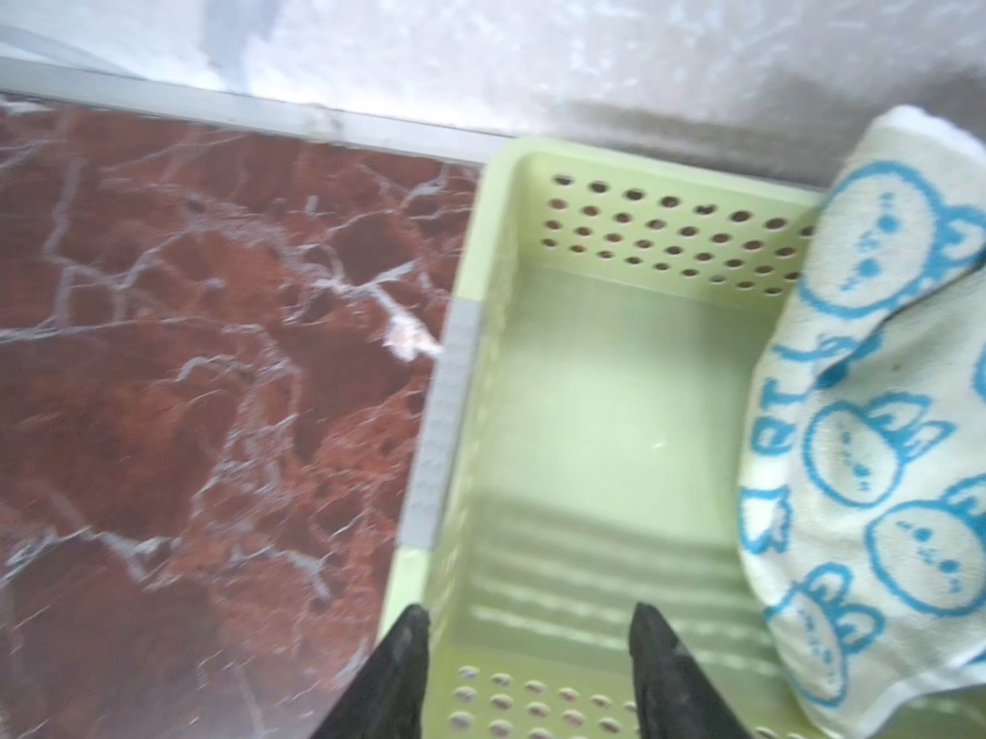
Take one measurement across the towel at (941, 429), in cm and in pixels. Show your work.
Physical size ≈ 21.1 cm
Edge pixels: (941, 121), (941, 690)
Size in the image = 690 - 121 = 569 px
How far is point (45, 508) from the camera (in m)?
0.210
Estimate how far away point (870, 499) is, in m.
0.204
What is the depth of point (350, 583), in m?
0.212
